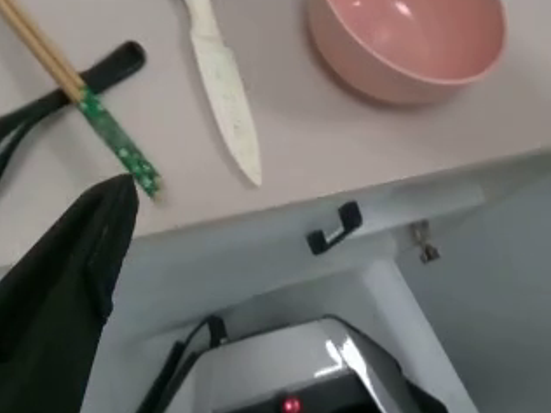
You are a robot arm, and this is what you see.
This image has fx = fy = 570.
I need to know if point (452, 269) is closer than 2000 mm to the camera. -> yes
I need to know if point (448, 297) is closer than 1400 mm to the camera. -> yes
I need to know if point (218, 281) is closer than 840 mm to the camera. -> yes
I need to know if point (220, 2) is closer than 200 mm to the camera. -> no
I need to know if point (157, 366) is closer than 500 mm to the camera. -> no
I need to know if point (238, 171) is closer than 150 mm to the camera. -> no
